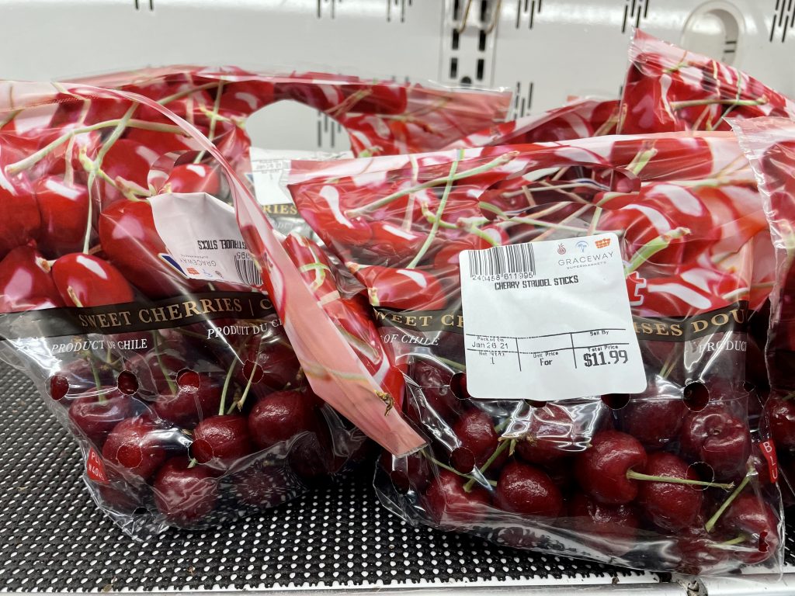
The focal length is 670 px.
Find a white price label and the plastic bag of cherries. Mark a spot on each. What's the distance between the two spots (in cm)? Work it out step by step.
White price label: pixel (549, 321), depth ≈ 25.6 cm
Plastic bag of cherries: pixel (496, 375), depth ≈ 25.5 cm
Gap across the image ≈ 2.9 cm
Depth gap = 25.6 − 25.5 = 0.1 cm
Distance = √(gap across the image² + depth gap²) = √(2.9² + 0.1²) = 2.9 cm
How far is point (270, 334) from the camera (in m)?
0.279
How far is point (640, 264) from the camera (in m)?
0.267
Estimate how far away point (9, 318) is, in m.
0.265
